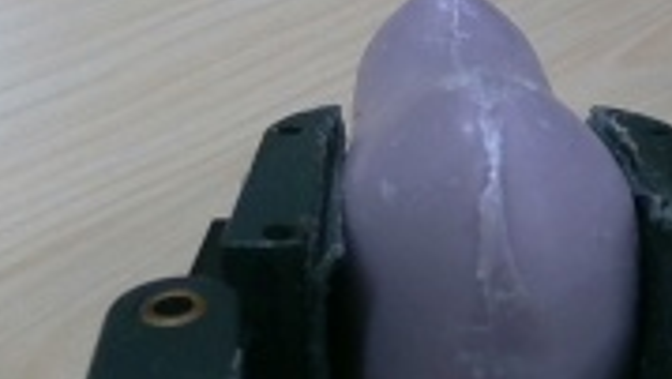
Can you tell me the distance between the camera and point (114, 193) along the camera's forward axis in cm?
28.5

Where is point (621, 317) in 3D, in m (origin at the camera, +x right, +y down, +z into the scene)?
(0.027, 0.012, 0.077)

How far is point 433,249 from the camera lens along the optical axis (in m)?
0.074

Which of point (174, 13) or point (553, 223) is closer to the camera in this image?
point (553, 223)

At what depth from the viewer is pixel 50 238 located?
273mm

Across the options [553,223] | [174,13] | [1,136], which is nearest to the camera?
[553,223]

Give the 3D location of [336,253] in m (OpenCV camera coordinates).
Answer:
(0.000, 0.006, 0.080)

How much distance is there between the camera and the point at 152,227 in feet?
0.910

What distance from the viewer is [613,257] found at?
77mm

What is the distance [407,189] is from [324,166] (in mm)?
14

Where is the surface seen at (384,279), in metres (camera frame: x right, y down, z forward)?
(0.005, 0.008, 0.078)

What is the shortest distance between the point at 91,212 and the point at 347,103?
0.329 ft

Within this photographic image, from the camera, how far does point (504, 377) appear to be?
2.84 inches

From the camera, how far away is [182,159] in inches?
11.61

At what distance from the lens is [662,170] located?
0.083 m

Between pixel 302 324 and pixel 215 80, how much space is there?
0.826 feet

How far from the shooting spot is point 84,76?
315 millimetres

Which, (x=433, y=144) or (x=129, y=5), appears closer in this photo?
(x=433, y=144)

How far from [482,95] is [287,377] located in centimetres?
3.3

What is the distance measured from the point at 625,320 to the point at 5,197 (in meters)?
0.245

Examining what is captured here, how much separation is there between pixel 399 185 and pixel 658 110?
277mm

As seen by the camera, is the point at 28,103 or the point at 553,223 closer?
the point at 553,223

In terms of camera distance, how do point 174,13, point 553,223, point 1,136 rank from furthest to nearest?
point 174,13 → point 1,136 → point 553,223
